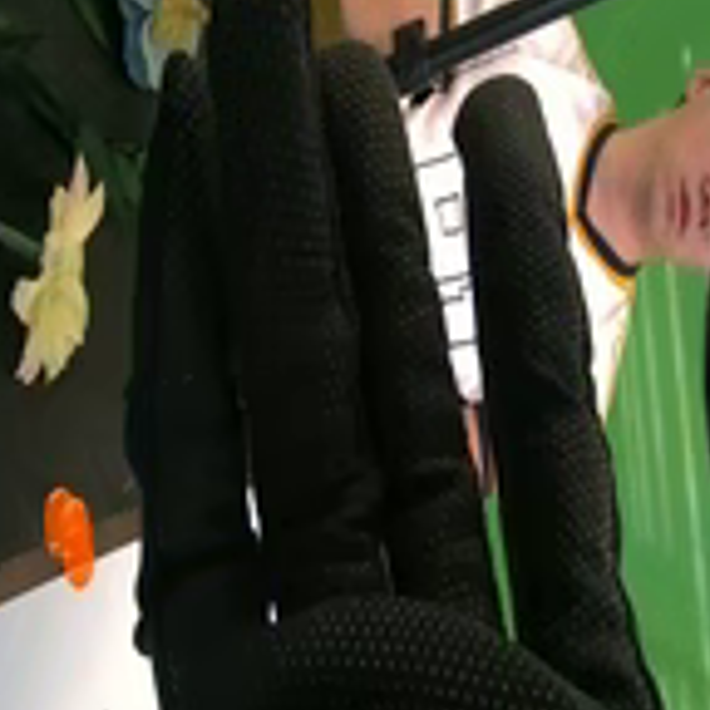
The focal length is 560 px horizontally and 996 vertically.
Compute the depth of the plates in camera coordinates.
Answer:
Not visible.
